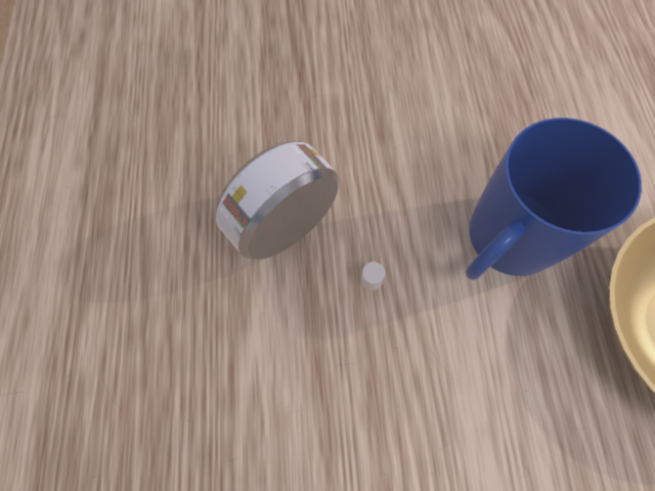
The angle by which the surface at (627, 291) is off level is 36 deg.
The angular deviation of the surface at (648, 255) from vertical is 47 deg.
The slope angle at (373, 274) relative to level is 0 deg.
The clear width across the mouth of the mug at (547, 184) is 3 inches.
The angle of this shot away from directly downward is 21 deg.
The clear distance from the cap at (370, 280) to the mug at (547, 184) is 2 inches.
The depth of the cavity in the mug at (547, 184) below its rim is 4 inches.
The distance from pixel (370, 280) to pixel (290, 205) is 3 inches.
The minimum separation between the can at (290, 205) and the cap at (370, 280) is 2 inches.
